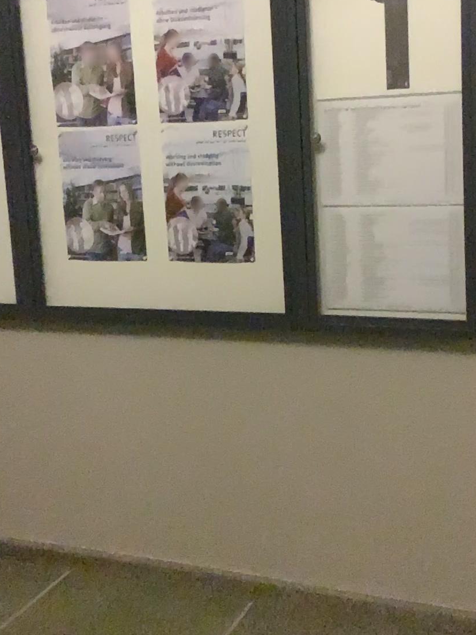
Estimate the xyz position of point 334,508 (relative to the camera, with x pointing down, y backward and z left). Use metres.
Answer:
(0.57, -2.84, -0.29)

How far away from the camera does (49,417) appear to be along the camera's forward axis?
3226 mm

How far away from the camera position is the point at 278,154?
8.50 feet

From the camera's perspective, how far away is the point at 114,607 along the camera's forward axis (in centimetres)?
295

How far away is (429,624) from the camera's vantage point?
2715mm

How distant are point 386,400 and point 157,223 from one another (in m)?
0.89

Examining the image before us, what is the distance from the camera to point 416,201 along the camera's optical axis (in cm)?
252

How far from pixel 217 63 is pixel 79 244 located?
0.76 meters

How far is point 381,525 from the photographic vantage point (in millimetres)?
2782

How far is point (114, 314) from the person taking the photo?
3007 millimetres

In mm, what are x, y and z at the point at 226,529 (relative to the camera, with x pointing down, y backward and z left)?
(675, -3020, 35)

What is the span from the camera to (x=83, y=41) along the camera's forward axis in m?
2.83

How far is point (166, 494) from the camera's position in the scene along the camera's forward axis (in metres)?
3.09

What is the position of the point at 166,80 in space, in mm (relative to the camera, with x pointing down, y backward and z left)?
(-723, -2757, 221)

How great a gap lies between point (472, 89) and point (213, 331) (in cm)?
108

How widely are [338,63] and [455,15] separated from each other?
1.14 ft
